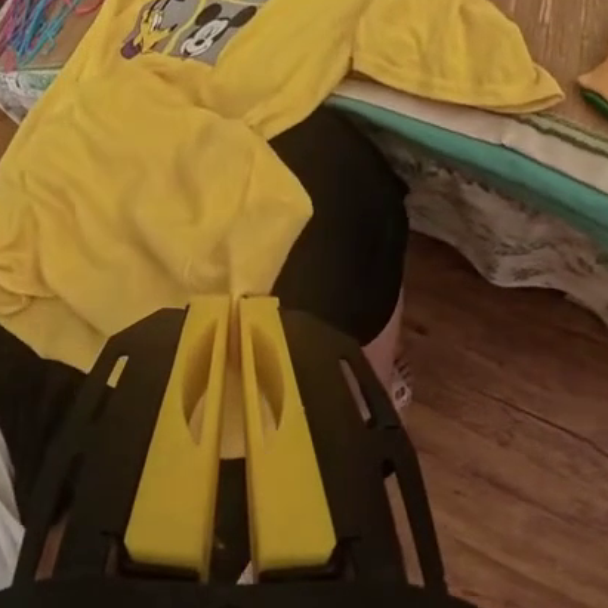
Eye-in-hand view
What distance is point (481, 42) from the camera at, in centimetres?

29.7 cm

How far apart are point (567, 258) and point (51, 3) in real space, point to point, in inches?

37.7 in

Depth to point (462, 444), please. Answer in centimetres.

85.0 cm

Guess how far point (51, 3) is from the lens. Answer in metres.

0.590 m

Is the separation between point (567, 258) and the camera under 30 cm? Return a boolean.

False

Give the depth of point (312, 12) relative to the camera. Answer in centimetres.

37.4 cm

